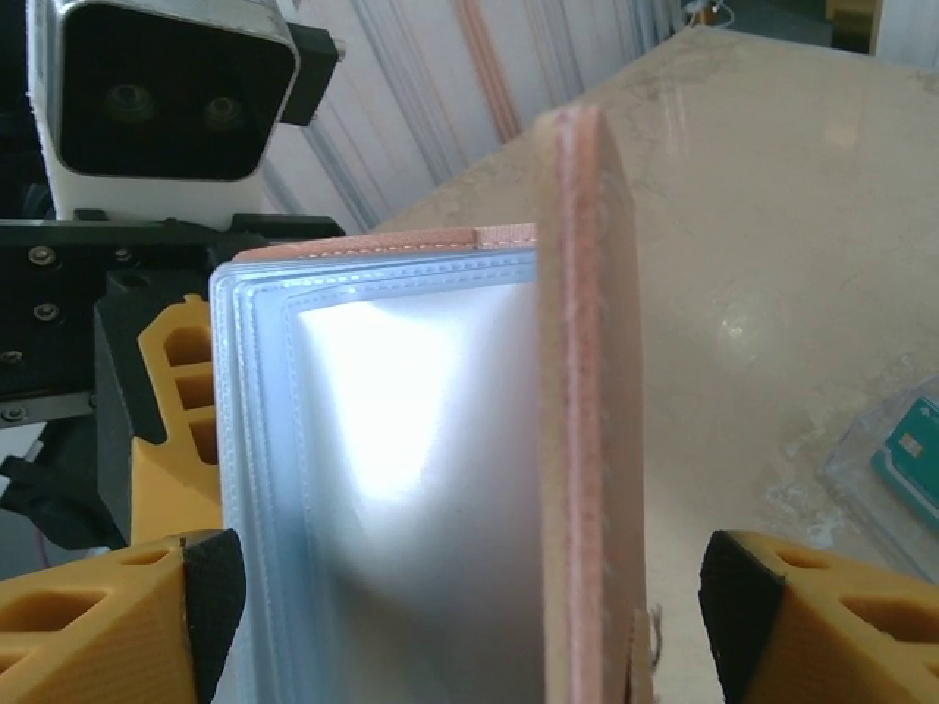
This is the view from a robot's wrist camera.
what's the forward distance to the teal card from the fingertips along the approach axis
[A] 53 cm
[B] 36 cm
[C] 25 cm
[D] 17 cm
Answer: [D]
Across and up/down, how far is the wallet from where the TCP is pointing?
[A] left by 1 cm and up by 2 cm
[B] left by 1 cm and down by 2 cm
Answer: [A]
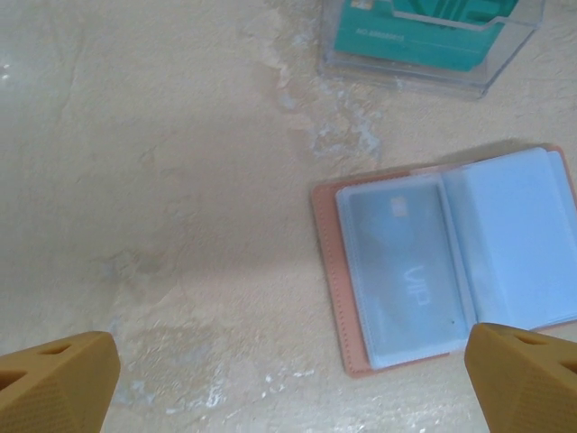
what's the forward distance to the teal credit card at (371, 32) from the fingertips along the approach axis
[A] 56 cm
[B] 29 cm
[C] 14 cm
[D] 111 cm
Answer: [C]
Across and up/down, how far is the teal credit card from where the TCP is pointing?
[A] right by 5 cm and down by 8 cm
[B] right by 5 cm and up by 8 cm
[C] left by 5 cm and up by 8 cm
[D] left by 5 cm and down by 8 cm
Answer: [B]
